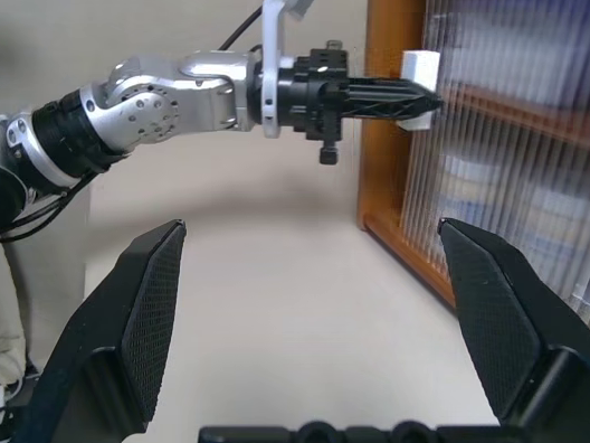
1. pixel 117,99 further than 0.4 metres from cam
nope
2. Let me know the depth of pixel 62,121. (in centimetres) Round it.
30 centimetres
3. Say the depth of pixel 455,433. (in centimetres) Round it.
6 centimetres
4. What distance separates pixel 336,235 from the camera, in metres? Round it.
0.44 metres
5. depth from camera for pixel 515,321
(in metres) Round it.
0.08 metres
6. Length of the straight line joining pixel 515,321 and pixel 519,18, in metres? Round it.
0.25 metres
